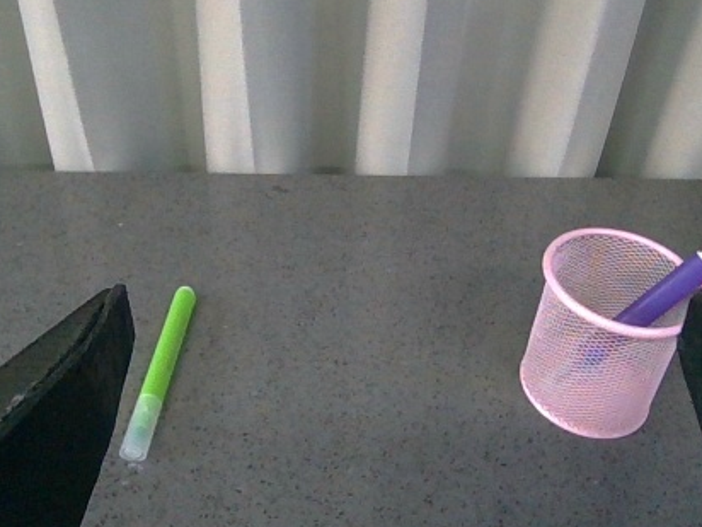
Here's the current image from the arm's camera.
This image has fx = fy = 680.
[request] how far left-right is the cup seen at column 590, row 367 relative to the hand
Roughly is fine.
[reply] Right 0.13 m
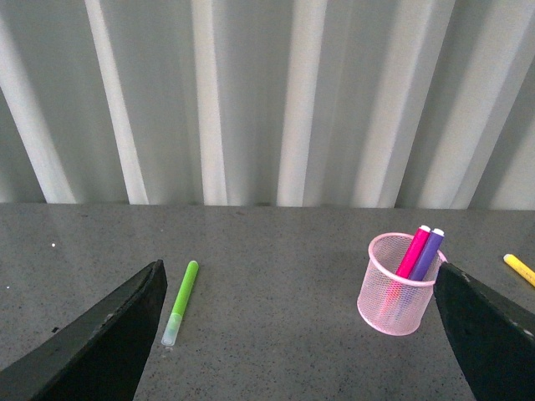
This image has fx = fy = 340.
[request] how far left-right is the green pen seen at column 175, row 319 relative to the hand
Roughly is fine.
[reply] Left 0.12 m
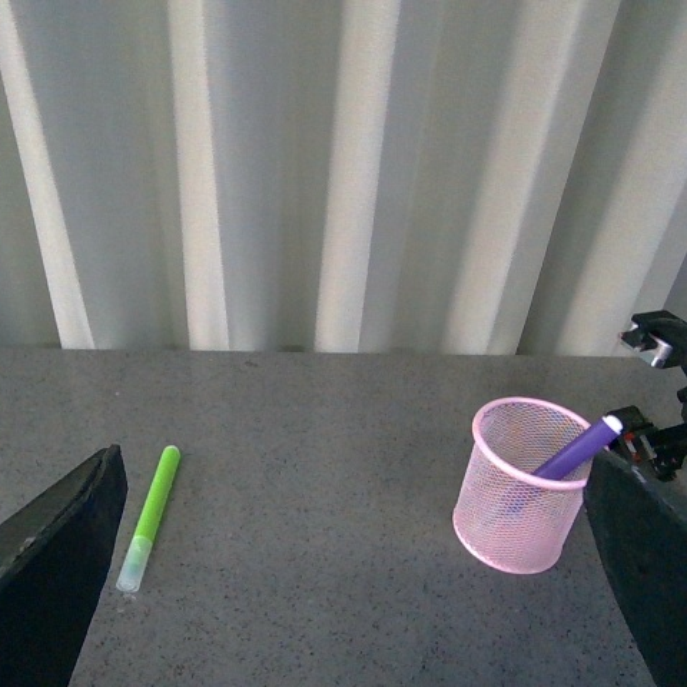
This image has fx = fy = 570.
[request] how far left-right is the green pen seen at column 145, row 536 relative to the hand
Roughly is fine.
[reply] Left 0.12 m
